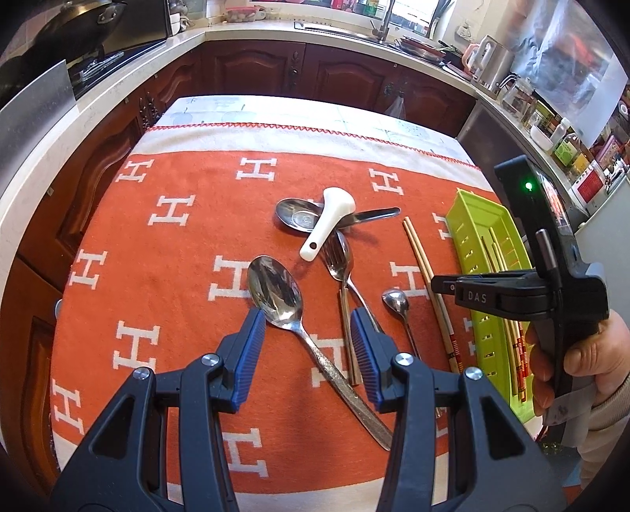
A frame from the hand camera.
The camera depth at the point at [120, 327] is 0.16 m.
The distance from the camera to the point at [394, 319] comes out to 0.21 m.
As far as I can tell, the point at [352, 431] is 0.15 m from the camera.
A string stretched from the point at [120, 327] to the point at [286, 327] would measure 0.15 m.
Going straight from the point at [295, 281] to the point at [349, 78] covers 0.84 m.
